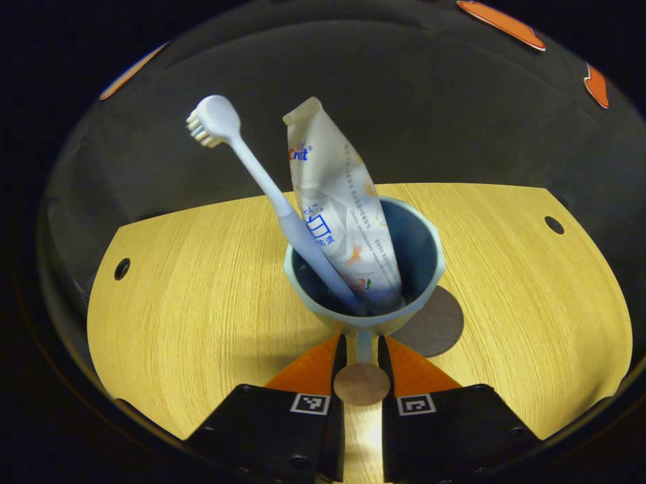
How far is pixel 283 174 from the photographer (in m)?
0.338

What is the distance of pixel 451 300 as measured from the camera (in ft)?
0.728

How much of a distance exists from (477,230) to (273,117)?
0.372 m

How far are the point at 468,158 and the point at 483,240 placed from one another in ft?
0.560

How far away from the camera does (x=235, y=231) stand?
350 mm

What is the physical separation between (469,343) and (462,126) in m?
0.353

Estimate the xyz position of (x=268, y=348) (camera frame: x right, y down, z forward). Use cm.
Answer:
(-7.0, 13.9, 21.9)

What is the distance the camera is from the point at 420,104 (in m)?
0.214

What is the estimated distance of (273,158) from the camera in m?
0.306

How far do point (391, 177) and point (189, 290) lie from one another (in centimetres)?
39.8

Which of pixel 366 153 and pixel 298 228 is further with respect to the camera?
pixel 366 153

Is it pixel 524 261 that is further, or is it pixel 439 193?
pixel 439 193

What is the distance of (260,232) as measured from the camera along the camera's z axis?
34.0cm

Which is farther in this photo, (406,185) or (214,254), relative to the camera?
(406,185)

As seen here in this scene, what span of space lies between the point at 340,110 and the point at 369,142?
73 mm

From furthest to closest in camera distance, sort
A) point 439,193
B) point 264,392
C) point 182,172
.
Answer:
point 439,193 > point 182,172 > point 264,392

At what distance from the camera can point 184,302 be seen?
10.55 inches

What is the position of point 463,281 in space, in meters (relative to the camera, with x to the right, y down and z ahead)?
(0.186, 0.061, 0.237)

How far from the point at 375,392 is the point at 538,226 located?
48.7cm

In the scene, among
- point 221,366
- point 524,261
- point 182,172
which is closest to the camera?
point 221,366

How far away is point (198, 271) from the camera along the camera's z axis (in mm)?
303

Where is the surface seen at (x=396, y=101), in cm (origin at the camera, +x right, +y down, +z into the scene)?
(8.6, -21.4, 21.7)

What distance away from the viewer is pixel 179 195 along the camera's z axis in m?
0.353
